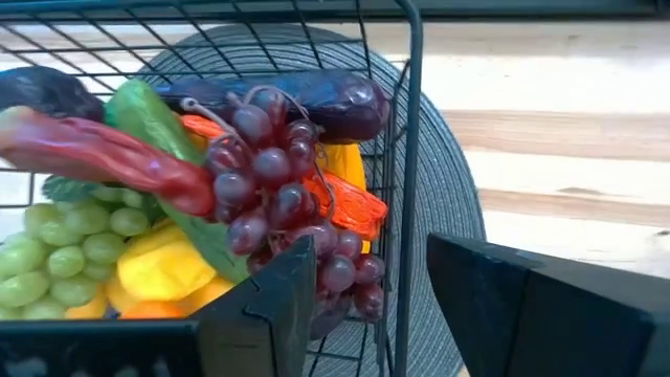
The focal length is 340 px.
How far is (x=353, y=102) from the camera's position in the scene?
189 millimetres

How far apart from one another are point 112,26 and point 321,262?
12.47 inches

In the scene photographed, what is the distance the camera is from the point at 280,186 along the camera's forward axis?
6.32 inches

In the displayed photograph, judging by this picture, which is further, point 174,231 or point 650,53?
point 650,53

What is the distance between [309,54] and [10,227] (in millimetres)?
333

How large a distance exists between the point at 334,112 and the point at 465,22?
0.147 meters

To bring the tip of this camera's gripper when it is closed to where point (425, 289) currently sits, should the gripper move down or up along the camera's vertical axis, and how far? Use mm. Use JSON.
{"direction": "down", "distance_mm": 59}

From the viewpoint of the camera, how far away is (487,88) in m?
0.255

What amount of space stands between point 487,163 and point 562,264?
207 mm

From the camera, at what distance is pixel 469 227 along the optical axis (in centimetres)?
25.6

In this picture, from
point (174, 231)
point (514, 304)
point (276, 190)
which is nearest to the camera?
point (514, 304)

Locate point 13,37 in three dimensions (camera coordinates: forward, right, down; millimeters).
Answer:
(333, -326, -150)

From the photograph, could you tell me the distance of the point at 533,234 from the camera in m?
0.248

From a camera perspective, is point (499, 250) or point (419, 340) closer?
point (499, 250)

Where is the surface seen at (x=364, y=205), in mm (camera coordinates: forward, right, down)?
(191, 13, 9)

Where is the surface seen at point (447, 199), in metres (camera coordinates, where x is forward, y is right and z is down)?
(0.259, 0.080, 0.008)

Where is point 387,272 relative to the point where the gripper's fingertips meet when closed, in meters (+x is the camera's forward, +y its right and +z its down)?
(0.147, 0.024, 0.045)

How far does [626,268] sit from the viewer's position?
0.783ft

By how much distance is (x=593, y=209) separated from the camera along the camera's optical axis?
24.2 cm

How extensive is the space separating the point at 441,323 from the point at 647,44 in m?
0.249

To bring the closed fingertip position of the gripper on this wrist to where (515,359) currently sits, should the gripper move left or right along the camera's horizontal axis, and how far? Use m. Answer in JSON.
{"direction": "right", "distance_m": 0.021}

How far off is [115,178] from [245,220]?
7.0 centimetres

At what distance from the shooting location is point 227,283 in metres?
0.234

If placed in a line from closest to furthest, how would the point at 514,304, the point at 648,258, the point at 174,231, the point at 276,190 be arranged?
the point at 514,304 → the point at 276,190 → the point at 174,231 → the point at 648,258

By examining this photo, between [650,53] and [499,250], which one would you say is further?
[650,53]

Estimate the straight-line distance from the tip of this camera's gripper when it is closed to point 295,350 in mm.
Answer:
43

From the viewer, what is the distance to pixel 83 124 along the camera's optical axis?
0.168 m
